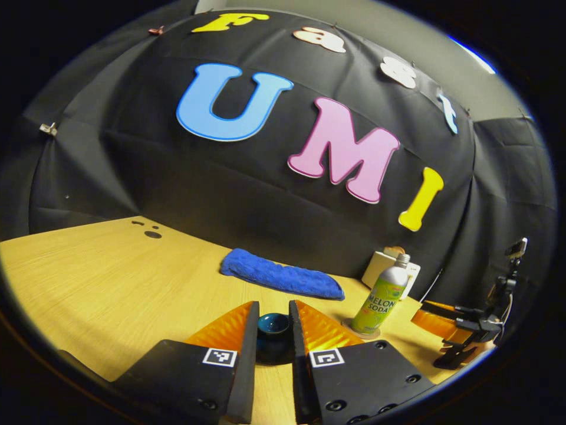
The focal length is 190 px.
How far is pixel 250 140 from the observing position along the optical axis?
1.856 feet

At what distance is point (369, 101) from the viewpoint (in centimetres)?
60.1

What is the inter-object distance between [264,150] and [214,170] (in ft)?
0.57

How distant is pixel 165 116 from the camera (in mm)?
486

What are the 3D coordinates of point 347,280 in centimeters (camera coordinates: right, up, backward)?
(26.0, -30.5, -69.1)

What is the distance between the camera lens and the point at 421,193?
677mm

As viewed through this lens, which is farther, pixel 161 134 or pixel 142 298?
pixel 161 134

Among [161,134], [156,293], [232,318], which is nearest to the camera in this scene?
[232,318]

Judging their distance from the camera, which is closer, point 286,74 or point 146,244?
point 146,244

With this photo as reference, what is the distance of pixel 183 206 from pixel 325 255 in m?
0.56

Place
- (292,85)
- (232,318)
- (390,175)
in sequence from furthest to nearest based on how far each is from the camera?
1. (390,175)
2. (292,85)
3. (232,318)

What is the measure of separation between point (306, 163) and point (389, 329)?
1.927 feet

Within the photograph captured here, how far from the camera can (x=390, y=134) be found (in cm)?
62.3

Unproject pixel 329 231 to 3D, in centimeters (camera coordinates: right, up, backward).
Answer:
(16.6, -7.7, -66.7)

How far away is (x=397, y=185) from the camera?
659 mm

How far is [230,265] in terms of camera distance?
1.392ft

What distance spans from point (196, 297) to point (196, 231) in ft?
1.33

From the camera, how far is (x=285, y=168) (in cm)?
59.9

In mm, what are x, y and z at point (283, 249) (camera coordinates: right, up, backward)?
(3, -147, -663)

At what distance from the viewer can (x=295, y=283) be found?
42.7 cm

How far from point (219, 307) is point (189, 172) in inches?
19.29

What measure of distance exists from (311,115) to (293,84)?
170mm

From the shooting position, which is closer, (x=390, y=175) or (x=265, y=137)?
(x=265, y=137)
